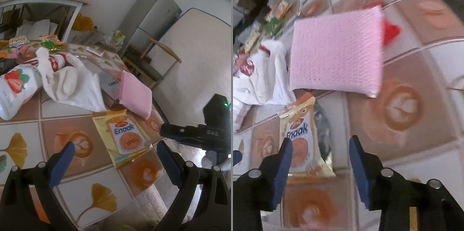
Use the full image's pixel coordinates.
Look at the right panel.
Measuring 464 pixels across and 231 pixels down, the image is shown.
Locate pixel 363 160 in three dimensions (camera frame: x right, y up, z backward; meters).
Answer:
(0.009, -0.025, -0.093)

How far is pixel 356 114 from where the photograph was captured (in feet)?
0.570

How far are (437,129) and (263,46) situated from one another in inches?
12.78

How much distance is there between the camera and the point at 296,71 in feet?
0.570

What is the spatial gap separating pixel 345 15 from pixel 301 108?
0.119 metres

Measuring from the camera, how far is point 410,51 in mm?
162

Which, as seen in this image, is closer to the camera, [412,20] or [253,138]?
[412,20]

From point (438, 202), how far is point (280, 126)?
0.225 meters

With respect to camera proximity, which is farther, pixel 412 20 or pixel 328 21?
pixel 412 20

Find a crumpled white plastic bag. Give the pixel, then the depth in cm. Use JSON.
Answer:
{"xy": [269, 76], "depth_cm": 25.9}

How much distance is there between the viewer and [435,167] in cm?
11.7

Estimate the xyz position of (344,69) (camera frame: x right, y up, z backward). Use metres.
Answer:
(-0.004, 0.042, -0.151)

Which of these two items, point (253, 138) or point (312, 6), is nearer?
point (253, 138)

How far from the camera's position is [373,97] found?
169 millimetres

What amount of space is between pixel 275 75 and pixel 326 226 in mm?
231

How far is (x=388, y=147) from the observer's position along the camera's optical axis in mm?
145

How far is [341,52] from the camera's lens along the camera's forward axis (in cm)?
14.8

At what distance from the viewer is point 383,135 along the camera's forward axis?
151 millimetres
